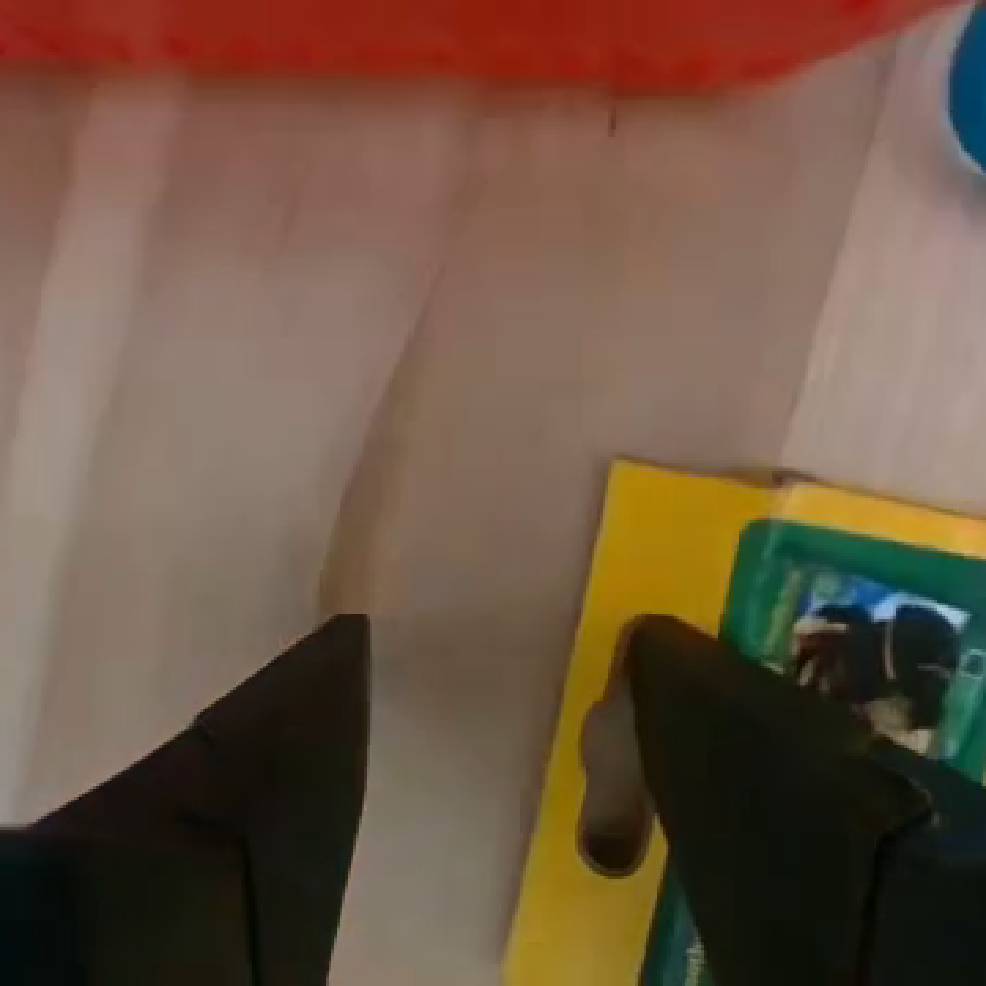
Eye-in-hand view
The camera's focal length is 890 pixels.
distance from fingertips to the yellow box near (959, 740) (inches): 2
